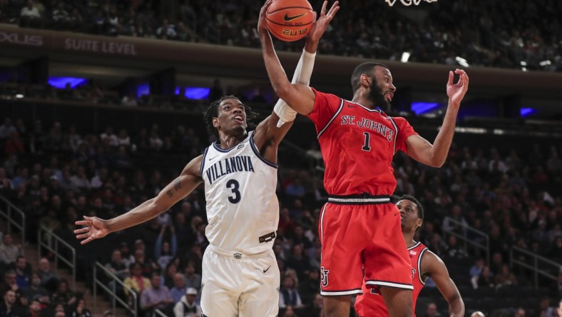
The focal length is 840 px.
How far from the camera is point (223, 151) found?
22.2 feet

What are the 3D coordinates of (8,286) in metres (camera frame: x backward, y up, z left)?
(-12.65, -1.94, 4.12)

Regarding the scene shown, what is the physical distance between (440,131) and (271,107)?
18969 mm

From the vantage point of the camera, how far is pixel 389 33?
26.6 meters

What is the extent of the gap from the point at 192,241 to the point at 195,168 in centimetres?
925

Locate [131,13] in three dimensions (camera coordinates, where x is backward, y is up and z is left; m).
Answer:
(-23.56, 4.09, 4.21)

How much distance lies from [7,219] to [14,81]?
754 centimetres

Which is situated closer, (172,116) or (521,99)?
(172,116)

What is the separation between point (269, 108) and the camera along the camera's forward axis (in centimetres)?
2462

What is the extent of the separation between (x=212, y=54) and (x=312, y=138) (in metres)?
3.91

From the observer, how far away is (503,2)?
31016mm

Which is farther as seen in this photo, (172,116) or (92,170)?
(172,116)

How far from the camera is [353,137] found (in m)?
5.90

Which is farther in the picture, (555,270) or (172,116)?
(172,116)

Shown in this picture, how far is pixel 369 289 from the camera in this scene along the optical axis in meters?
6.94

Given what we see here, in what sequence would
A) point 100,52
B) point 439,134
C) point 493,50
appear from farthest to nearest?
point 493,50 > point 100,52 > point 439,134

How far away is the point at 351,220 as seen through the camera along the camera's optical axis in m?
5.82

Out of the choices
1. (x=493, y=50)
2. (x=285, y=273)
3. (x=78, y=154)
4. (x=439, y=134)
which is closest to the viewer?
(x=439, y=134)

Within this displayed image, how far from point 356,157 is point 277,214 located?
3.49ft

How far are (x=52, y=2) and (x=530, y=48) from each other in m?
15.6

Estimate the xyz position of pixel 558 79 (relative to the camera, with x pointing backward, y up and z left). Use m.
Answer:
(-27.77, 2.62, -9.23)

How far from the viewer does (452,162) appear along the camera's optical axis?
23938mm

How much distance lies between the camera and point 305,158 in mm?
22797
